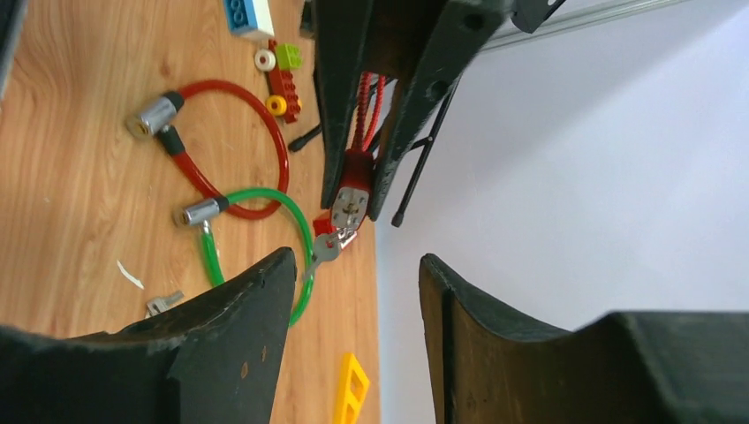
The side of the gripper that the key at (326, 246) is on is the left.
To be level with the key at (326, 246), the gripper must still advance 30 millimetres.
